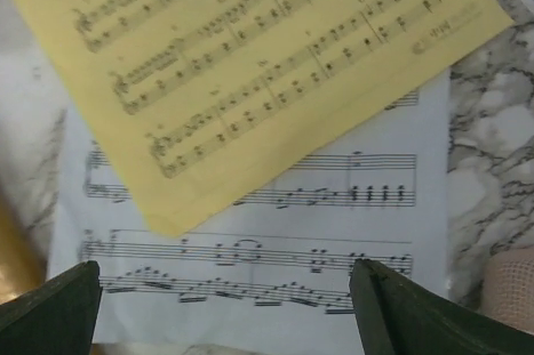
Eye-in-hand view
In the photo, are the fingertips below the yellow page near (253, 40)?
Yes.
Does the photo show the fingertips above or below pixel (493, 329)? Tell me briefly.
The fingertips appear above pixel (493, 329) in the photo.
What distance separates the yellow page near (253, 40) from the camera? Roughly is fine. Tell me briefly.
Looks like 24 cm.
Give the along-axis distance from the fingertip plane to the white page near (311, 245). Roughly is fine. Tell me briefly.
Estimated 6 cm.
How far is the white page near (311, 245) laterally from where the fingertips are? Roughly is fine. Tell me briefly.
From here, 4 cm to the right.
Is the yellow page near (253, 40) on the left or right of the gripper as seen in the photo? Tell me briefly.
The yellow page near (253, 40)? right.
